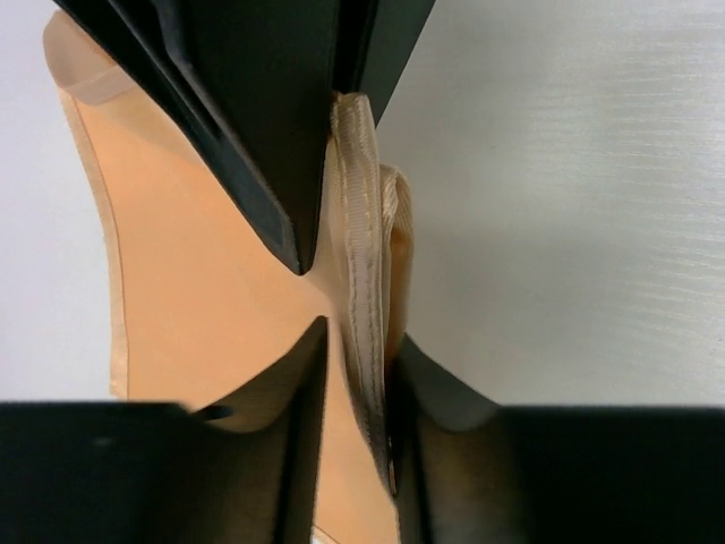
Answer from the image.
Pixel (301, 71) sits 6 cm from the camera.
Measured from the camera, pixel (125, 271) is 26 cm away.
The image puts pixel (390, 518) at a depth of 20 cm.
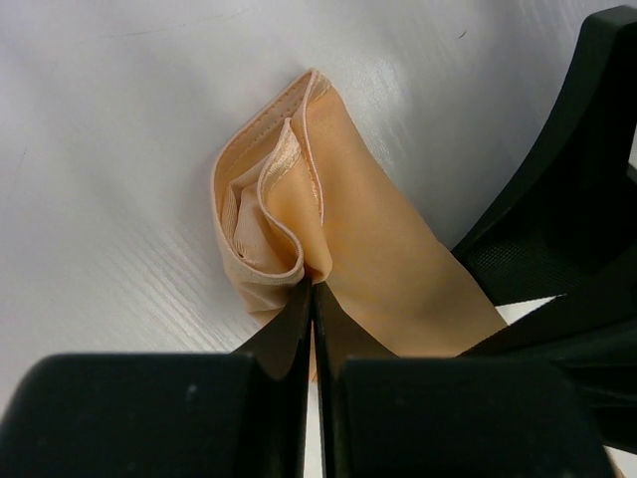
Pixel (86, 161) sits 13 cm from the camera.
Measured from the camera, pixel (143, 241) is 14 cm away.
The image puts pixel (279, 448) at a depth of 6 cm.
